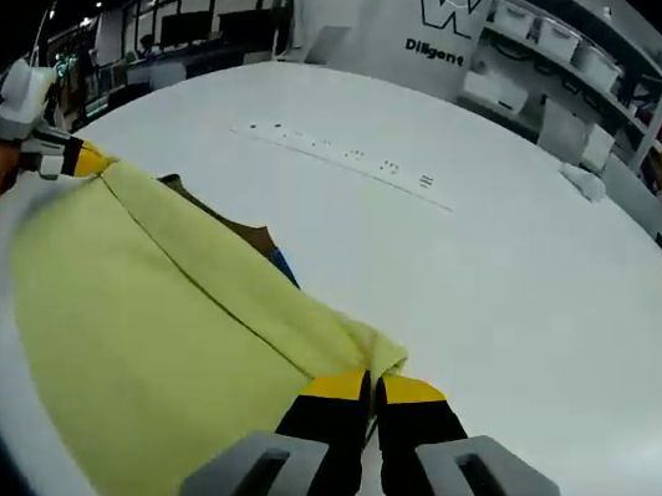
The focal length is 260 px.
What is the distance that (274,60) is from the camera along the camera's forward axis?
192.1 cm

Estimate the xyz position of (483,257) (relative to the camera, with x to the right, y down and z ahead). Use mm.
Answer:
(126, 8, 192)

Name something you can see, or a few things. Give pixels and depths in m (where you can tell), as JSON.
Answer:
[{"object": "table", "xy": [546, 313], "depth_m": 0.157}, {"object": "garment", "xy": [136, 313]}]

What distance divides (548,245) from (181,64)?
2.228 metres

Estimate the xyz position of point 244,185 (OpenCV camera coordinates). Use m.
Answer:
(-0.077, -0.054, 0.219)

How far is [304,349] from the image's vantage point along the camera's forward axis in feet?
0.402

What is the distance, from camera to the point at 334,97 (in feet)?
1.482

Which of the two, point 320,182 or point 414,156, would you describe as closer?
point 320,182

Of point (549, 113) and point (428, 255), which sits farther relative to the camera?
point (549, 113)

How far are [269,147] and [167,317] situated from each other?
21.5 cm

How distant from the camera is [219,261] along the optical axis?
0.142 metres

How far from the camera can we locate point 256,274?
0.451 feet

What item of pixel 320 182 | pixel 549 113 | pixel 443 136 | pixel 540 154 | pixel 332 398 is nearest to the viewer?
pixel 332 398

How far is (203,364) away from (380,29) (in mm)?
2627

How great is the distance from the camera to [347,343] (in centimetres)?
12.3

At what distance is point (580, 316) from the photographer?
156 mm

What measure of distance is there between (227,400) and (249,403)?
0.036 feet

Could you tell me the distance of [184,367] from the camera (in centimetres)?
10.5
